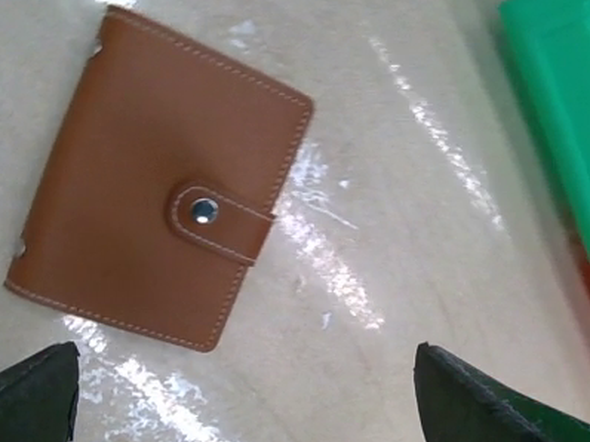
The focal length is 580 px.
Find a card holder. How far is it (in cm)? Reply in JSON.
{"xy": [150, 220], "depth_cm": 20.3}
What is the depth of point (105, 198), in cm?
19.8
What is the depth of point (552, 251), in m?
0.272
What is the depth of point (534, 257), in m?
0.270
